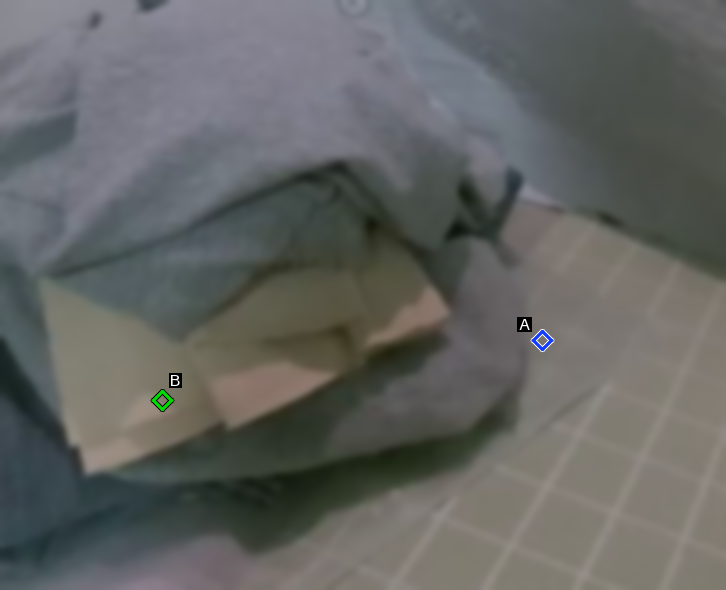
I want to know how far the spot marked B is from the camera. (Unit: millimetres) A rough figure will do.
Roughly 360 mm
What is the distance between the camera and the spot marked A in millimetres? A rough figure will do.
Roughly 519 mm
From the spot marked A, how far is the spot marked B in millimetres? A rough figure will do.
Roughly 257 mm
